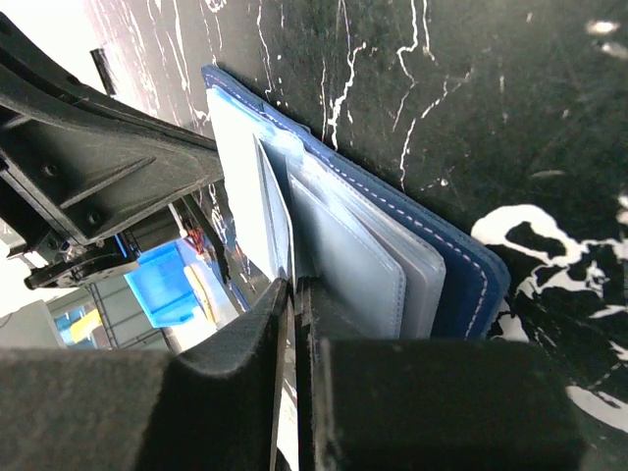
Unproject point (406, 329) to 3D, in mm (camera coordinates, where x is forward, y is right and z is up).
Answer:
(103, 25, -24)

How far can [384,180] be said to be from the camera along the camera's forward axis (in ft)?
0.33

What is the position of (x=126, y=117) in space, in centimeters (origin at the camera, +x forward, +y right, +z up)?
(18.0, -8.9, 5.7)

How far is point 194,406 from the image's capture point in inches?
1.47

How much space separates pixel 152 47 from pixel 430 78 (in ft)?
0.80

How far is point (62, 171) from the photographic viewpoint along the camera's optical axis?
18.0 cm

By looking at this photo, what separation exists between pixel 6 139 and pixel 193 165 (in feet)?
0.25

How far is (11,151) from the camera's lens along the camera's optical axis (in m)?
0.16

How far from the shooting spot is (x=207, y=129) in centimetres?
22.4

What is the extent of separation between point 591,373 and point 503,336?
0.060 ft

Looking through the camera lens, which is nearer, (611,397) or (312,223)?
(611,397)

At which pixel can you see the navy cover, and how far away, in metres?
[461, 285], 0.086 metres

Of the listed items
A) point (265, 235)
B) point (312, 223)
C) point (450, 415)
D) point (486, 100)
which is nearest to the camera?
point (450, 415)

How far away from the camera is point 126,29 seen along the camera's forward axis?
0.30m

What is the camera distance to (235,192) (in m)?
0.18

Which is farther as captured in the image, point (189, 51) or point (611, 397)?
point (189, 51)

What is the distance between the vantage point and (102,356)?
0.03 meters
